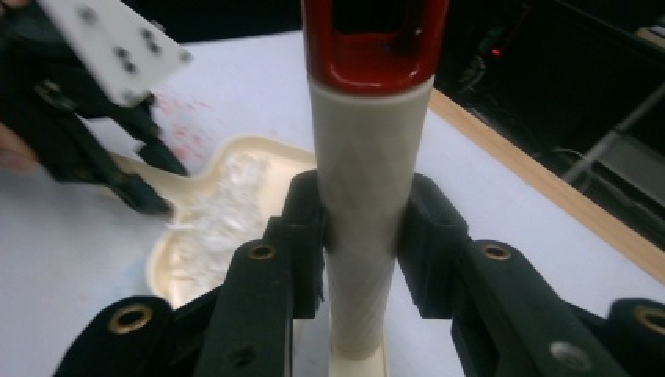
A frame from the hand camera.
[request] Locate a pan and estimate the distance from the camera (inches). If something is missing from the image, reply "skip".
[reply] x=228, y=212, 10.8 in
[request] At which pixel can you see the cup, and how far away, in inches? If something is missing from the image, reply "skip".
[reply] skip
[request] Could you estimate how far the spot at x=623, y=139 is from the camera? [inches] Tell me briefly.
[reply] Somewhere near 52.4 in.
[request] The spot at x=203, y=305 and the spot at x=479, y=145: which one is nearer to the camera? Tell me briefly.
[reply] The spot at x=203, y=305, it seems.
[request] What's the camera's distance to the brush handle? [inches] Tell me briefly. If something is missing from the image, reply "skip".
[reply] Looks like 3.1 in.
